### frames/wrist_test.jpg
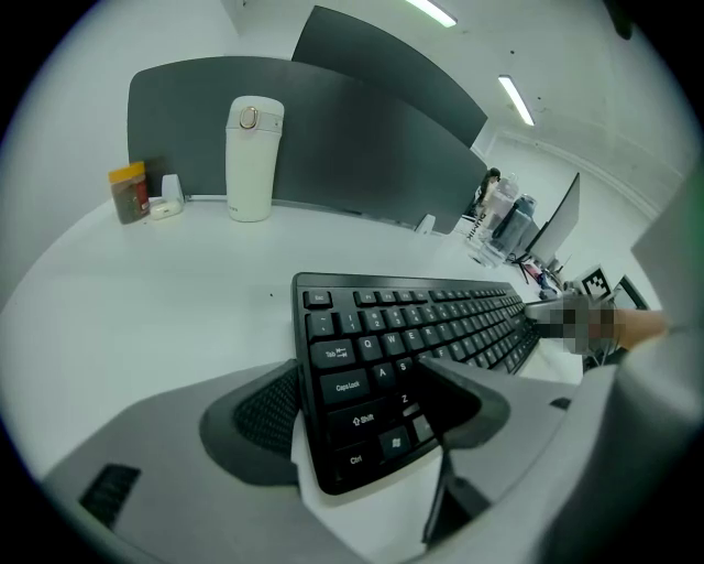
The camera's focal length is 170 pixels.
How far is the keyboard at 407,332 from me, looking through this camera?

about 118 mm

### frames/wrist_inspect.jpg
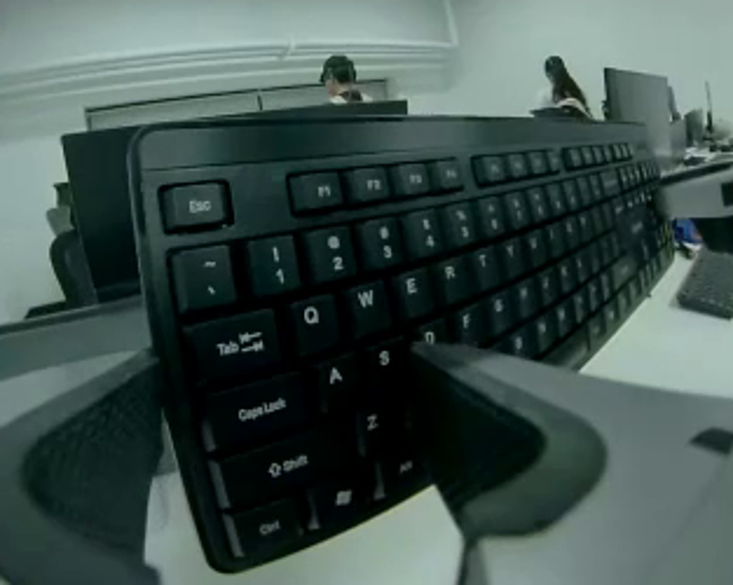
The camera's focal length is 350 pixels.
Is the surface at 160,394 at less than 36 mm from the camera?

no

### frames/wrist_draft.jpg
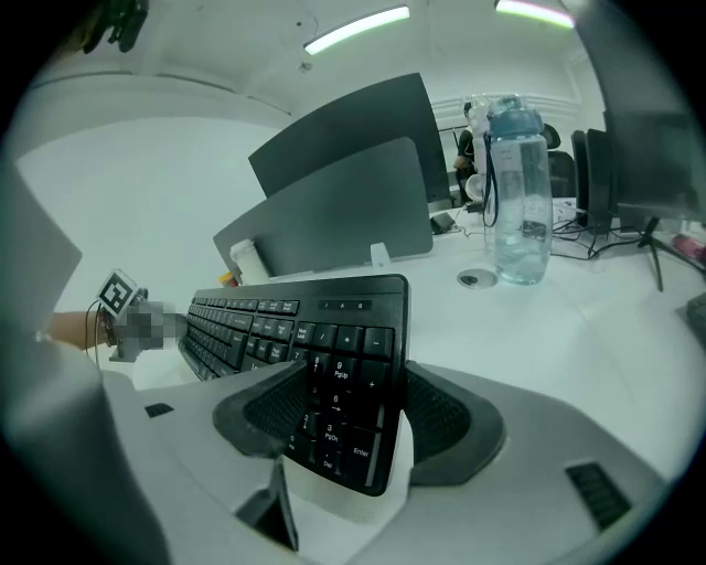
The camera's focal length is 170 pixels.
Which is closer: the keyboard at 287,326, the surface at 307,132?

the keyboard at 287,326

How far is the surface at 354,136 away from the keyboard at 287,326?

about 519 mm

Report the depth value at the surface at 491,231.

about 255 mm

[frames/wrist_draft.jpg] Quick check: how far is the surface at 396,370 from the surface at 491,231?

about 321 mm

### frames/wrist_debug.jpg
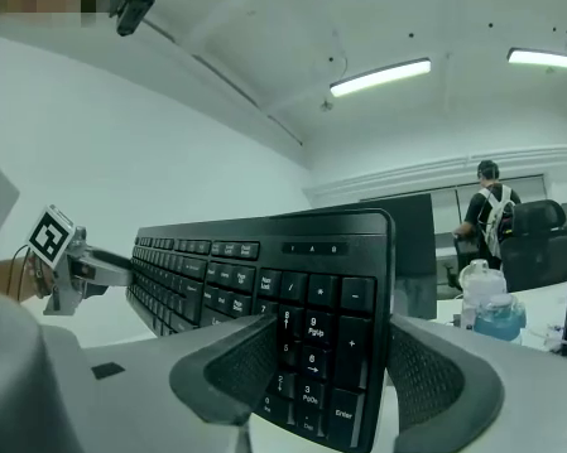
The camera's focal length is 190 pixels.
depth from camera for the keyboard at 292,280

about 110 mm

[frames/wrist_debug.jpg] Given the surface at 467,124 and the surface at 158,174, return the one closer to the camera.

the surface at 158,174

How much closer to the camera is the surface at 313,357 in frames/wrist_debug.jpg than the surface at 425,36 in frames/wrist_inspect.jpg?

3534 mm

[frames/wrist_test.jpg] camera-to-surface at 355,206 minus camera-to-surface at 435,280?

about 189 mm

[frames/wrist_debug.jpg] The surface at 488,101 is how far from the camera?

about 1615 mm

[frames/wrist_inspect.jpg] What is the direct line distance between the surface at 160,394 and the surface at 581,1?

about 4210 mm

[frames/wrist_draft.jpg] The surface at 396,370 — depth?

about 93 mm

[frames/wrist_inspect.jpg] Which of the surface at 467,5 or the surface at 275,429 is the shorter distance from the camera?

the surface at 275,429

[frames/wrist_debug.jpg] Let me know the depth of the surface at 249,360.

about 85 mm

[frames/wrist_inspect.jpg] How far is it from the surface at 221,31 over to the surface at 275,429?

about 3540 mm

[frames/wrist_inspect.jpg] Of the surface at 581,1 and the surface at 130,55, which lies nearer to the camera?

the surface at 130,55

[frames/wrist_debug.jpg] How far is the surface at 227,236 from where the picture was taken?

about 145 mm

